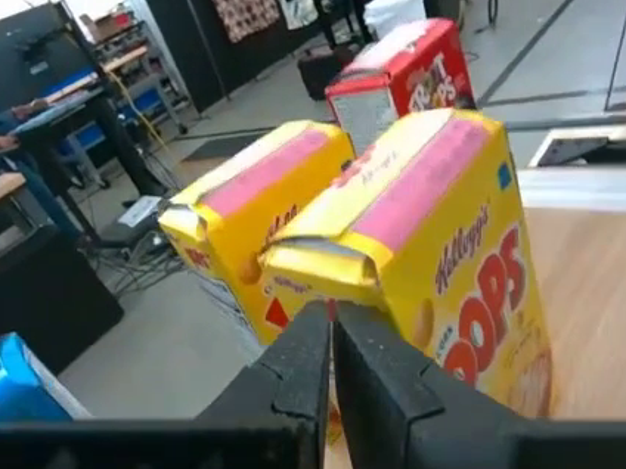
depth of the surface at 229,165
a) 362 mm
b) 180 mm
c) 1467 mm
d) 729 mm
b

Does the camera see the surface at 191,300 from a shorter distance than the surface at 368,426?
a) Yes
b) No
b

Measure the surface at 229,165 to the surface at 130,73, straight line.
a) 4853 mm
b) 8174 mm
a

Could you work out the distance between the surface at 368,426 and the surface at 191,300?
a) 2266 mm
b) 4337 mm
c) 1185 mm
a

